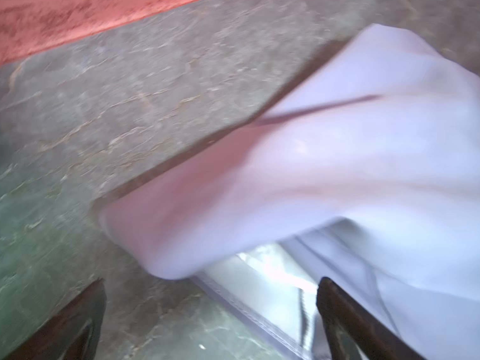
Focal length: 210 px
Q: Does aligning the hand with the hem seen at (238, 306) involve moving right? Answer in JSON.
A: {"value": true}
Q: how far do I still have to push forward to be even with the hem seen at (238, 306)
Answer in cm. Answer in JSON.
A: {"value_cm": 3.8}
